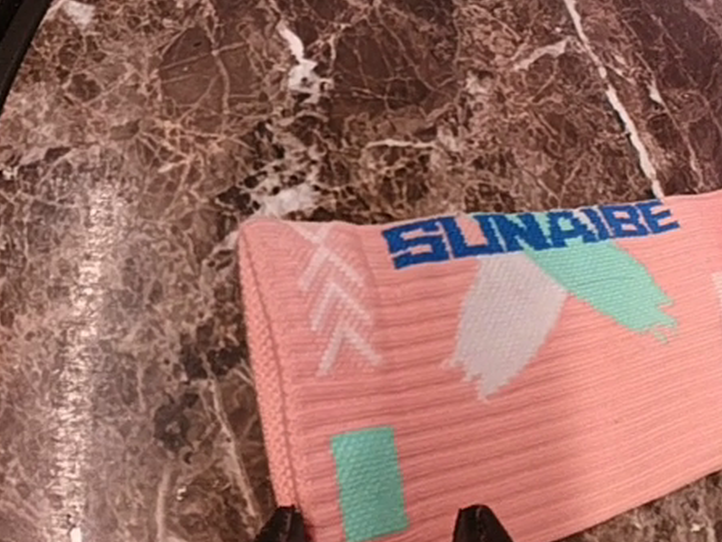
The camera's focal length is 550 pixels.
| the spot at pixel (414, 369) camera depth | 11.3 centimetres |
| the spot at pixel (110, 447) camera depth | 10.4 centimetres |
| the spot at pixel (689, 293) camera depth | 13.9 centimetres |
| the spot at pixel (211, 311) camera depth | 12.0 centimetres |
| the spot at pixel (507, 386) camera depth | 11.8 centimetres |
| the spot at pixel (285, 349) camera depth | 10.6 centimetres |
